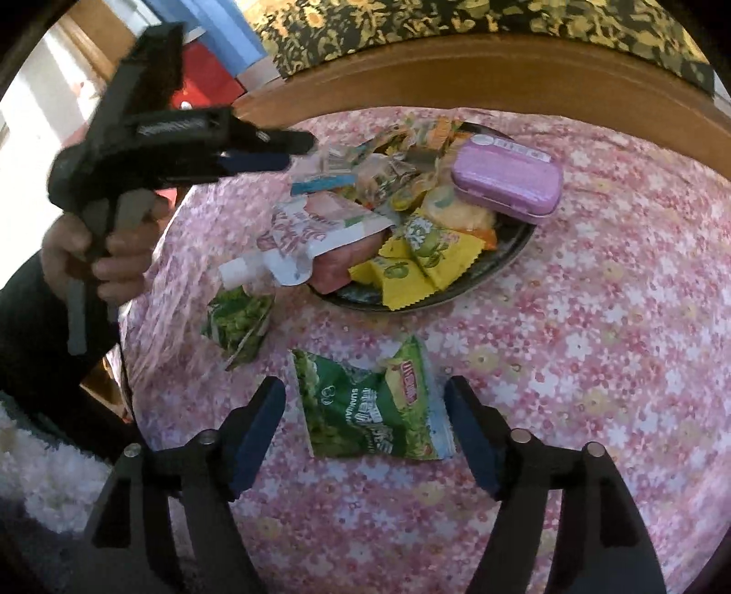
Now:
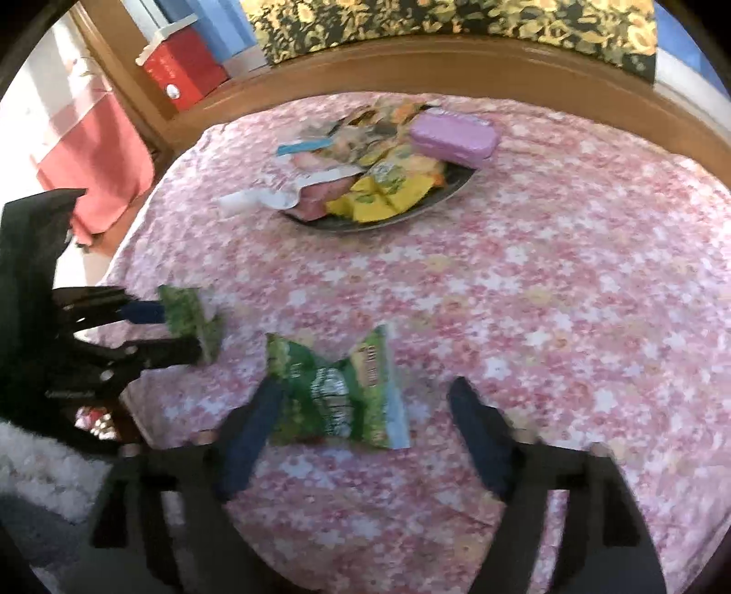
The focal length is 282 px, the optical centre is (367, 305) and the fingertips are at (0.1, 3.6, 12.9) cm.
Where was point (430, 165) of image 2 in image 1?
[477, 218]
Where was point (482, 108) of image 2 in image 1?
[533, 128]
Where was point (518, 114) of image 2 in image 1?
[576, 137]
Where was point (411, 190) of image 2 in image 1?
[455, 259]
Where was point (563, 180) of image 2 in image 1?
[632, 230]
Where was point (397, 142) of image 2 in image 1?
[434, 182]
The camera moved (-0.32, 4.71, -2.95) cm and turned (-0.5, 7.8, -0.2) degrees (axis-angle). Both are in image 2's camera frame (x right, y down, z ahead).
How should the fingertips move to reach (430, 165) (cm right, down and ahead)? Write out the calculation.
Match in image 1: (477, 218)
Lens distortion: too large to triangulate
Estimated depth: about 16.4 cm
Right of the camera: about 4.1 cm
Down from the camera: about -9.1 cm
From the fingertips = (right, down, depth) - fingertips = (4.1, -9.1, 16.4) - (0.1, 3.6, 12.9) = (4.0, -12.7, 3.5) cm
Between the fingers? no
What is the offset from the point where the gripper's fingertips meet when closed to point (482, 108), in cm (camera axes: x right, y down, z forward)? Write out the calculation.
Match in image 1: (533, 128)
Lens distortion: too large to triangulate
Estimated depth: about 19.0 cm
Right of the camera: about 10.3 cm
Down from the camera: about -17.6 cm
From the fingertips = (right, down, depth) - fingertips = (10.3, -17.6, 19.0) - (0.1, 3.6, 12.9) = (10.2, -21.2, 6.1) cm
Between the fingers? no
